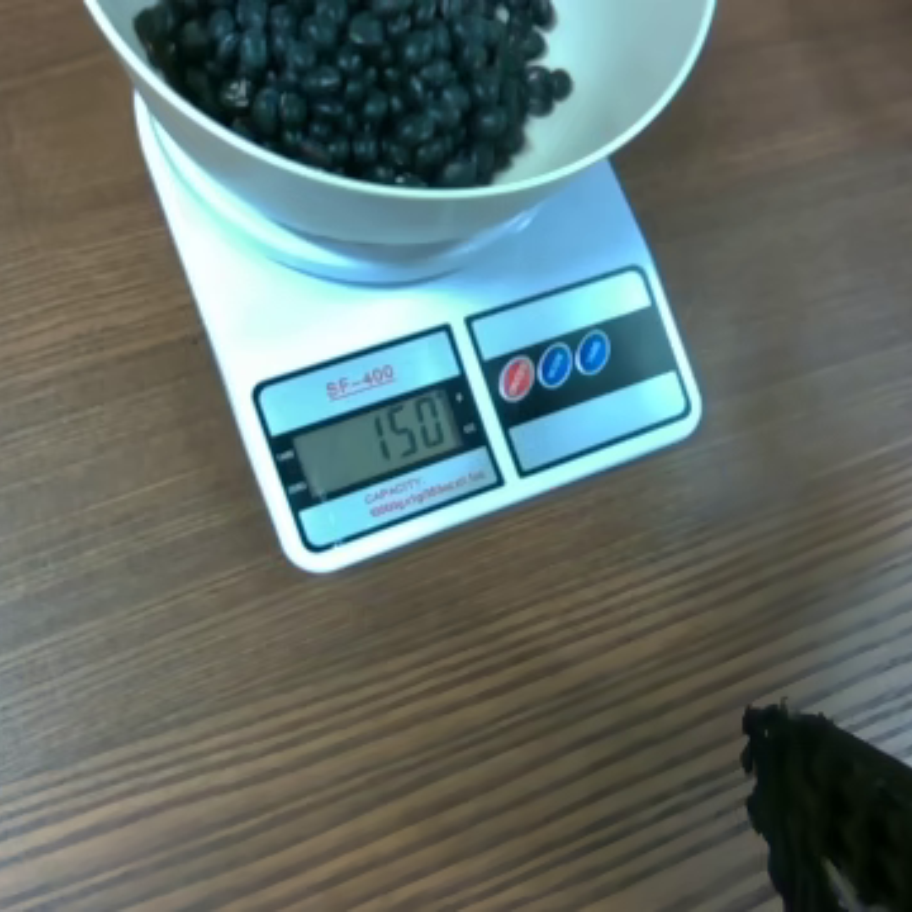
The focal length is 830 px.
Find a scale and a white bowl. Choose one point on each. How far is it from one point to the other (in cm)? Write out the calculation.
Scale: at (457, 376), depth ~ 26.7 cm
White bowl: at (627, 41), depth ~ 24.1 cm
Difference in the image plane ~ 10.8 cm
Depth difference = 26.7 - 24.1 = 2.6 cm
Total distance = sqrt(difference in the image plane**2 + depth difference**2) = sqrt(10.8**2 + 2.6**2) = 11.1 cm
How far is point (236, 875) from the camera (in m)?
0.248
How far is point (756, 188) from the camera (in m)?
0.324
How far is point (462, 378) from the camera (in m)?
0.267
